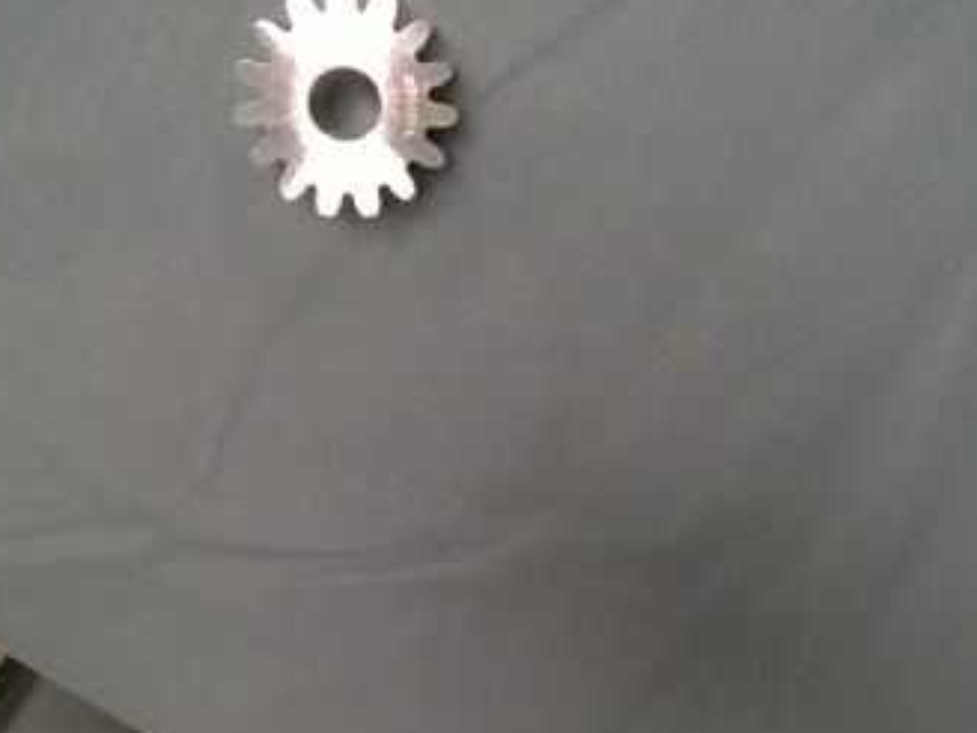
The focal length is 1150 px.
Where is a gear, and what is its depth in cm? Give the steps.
Location: (338, 37)
Opposite edges: (280, 159), (428, 26)
Apparent size = √((428 − 280)² + (159 − 26)²) = 199 px
Physical size ≈ 4.8 cm
Distance from the camera = focal length × physical size / apparent size = 1150 × 4.8 / 199 = 27.7 cm
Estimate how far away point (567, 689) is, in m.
0.347
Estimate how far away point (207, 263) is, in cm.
29.4
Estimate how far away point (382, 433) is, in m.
0.314
